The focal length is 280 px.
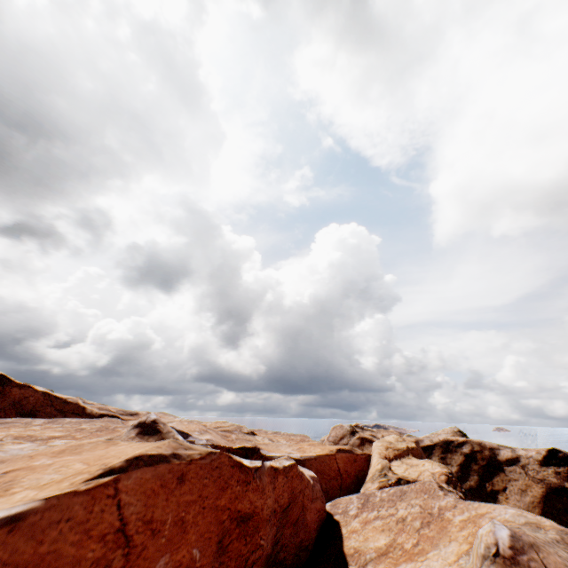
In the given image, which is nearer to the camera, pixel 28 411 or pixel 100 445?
pixel 100 445

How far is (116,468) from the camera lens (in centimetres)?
934

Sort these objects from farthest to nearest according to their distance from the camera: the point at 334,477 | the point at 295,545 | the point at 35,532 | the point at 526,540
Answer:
the point at 334,477 > the point at 295,545 > the point at 526,540 > the point at 35,532

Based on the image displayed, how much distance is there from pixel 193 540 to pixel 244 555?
4.93 meters

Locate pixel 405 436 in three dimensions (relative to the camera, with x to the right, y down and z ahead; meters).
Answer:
(20.49, 25.74, 48.03)

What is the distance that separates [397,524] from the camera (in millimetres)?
19047

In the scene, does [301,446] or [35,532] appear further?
[301,446]

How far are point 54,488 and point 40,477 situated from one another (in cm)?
193

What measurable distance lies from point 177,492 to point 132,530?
176cm

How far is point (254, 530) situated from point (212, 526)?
12.2ft

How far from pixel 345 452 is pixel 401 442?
1004 cm

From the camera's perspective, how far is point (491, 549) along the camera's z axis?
12820 millimetres

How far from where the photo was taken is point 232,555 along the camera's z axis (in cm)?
1295

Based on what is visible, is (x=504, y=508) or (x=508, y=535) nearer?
(x=508, y=535)

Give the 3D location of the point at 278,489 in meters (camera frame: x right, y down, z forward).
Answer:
(-0.35, 12.30, 17.00)

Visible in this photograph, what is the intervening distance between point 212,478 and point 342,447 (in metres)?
29.0

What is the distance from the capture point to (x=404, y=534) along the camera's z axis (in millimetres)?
18047

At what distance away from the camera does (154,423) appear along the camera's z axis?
86.4 ft

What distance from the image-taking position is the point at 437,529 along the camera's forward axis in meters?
17.4

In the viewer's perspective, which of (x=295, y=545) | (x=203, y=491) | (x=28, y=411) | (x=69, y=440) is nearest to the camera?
(x=203, y=491)

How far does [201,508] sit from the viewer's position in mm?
11195

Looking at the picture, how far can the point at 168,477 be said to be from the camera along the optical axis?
10.3 meters

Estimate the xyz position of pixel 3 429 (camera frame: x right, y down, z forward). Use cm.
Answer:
(-2722, 1419, 2761)
